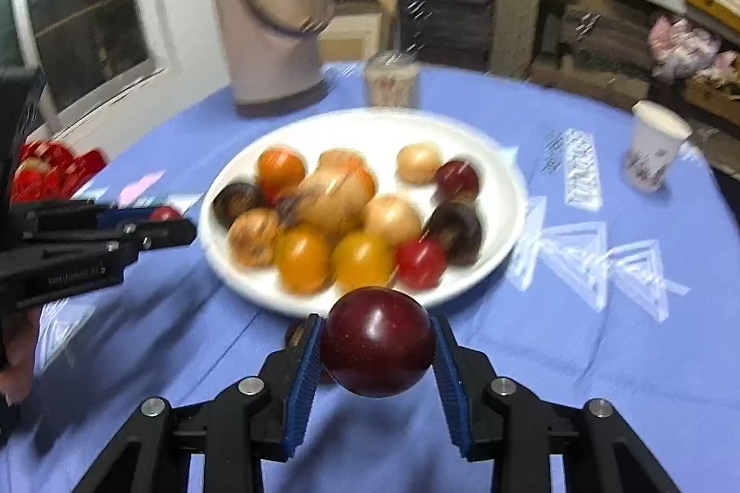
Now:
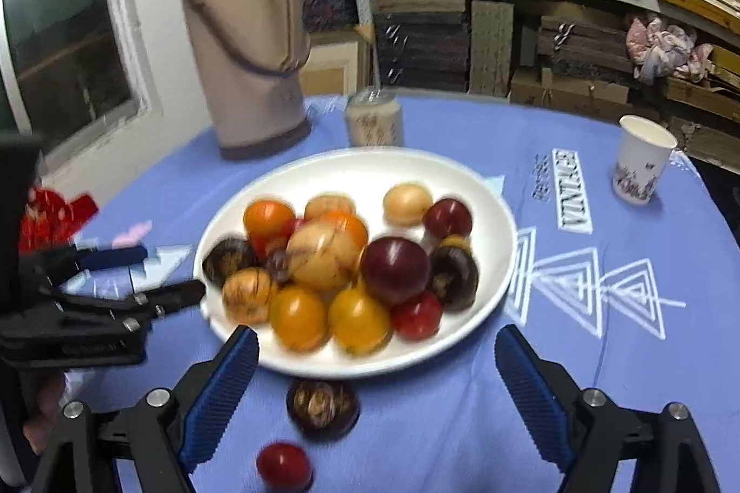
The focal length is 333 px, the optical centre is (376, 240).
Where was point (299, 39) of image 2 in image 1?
[323, 2]
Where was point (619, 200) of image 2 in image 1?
[629, 184]
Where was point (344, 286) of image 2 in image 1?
[350, 231]
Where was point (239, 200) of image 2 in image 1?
[252, 151]
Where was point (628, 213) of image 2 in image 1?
[637, 197]
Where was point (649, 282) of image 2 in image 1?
[655, 262]
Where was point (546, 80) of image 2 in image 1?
[567, 68]
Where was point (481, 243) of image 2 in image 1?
[489, 205]
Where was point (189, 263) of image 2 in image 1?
[198, 205]
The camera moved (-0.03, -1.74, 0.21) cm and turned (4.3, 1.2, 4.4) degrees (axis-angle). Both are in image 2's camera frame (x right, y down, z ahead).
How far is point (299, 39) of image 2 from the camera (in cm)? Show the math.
Match in image 1: (323, 2)
Lens distortion: too large to triangulate
Depth by eye ≈ 39.1 cm
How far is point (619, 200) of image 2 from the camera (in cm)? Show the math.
Match in image 1: (629, 184)
Lens distortion: too large to triangulate
Depth by eye ≈ 29.9 cm
